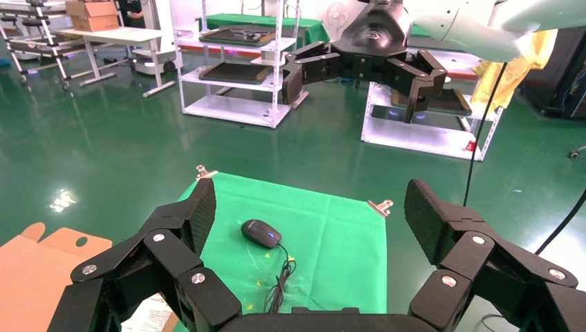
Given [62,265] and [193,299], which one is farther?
[62,265]

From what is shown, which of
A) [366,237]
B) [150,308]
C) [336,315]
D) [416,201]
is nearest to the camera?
[336,315]

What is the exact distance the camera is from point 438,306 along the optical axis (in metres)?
0.075

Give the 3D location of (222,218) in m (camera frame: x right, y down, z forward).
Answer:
(-0.182, 0.127, 0.773)

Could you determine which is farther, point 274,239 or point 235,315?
point 274,239

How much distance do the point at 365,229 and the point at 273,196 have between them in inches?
10.62

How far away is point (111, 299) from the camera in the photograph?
91 mm

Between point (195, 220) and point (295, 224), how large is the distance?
660 mm

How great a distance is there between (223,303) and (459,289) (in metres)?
0.063

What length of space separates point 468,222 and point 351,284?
1.864 feet

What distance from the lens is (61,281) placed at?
59.3 cm

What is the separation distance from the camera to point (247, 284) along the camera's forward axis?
622mm

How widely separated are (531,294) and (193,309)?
0.330 feet

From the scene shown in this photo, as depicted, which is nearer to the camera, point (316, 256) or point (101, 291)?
point (101, 291)

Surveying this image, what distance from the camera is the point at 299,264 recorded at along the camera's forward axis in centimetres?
67.2

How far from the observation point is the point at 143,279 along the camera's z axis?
0.101m

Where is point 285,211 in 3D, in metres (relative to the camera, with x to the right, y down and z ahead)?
(-0.023, 0.112, 0.809)

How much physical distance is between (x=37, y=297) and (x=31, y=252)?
0.431ft

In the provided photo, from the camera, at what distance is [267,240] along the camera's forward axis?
69.3 centimetres

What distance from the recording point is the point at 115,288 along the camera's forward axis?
93 millimetres

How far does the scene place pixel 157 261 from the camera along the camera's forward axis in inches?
3.80

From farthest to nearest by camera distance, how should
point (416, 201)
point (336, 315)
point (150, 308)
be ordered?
1. point (150, 308)
2. point (416, 201)
3. point (336, 315)

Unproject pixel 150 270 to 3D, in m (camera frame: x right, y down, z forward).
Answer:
(-0.049, 0.034, 0.102)
